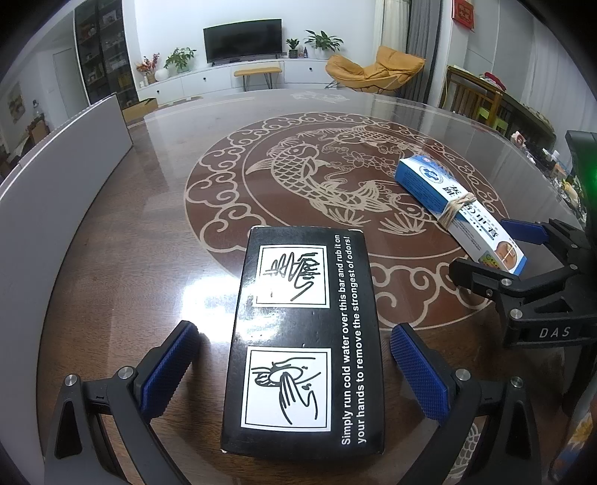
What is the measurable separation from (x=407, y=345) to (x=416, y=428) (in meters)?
0.052

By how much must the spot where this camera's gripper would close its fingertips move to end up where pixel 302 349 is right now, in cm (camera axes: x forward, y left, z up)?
(-4.6, -0.4, 0.0)

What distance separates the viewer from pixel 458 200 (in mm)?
150

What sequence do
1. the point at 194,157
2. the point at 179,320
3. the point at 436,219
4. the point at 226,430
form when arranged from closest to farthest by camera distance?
the point at 226,430
the point at 179,320
the point at 436,219
the point at 194,157

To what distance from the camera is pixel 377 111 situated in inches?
13.06

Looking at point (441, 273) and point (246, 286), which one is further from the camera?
point (441, 273)

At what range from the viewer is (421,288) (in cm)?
13.5

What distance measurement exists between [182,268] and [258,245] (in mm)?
67

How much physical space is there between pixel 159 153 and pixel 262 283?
0.903 feet

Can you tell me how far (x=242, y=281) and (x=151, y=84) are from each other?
3206mm

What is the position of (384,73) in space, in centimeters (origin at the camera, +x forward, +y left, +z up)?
(125.3, -71.5, 144.6)

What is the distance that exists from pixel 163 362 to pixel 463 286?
176mm

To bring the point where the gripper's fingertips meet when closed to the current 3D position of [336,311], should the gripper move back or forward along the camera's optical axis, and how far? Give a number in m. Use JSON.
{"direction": "back", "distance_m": 0.038}

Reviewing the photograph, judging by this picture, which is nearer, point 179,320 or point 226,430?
point 226,430

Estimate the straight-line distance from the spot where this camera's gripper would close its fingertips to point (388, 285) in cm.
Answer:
6.4

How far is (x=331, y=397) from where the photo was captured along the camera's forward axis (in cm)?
7.3

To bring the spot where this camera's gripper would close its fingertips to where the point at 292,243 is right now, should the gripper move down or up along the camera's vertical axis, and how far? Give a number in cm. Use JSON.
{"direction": "up", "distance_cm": 4.3}

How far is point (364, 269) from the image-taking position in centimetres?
10.4

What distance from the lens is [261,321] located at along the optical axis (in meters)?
0.092

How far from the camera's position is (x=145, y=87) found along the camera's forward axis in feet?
5.890

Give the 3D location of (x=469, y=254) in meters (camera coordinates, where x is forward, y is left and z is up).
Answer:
(0.147, -0.143, 0.004)

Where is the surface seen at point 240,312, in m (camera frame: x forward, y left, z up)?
(0.094, 0.022, -0.023)

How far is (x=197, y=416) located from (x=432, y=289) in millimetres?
161

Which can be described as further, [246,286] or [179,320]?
[179,320]

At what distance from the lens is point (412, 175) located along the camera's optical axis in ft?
0.573

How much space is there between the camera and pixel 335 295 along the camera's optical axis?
97 mm

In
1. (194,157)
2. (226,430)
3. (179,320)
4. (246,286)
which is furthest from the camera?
(194,157)
